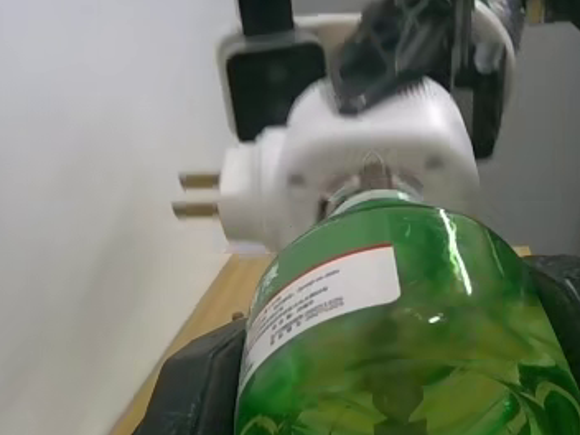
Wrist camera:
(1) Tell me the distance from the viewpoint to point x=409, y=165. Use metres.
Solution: It's about 0.154 metres away.
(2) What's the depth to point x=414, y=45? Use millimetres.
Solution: The camera is 176 millimetres from point x=414, y=45.
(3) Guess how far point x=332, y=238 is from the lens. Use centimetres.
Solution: Approximately 8.6 centimetres.
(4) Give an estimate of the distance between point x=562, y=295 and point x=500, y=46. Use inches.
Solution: About 6.6 inches apart.
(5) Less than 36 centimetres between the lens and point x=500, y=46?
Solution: Yes
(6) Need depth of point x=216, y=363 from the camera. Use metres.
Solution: Estimated at 0.082 metres.
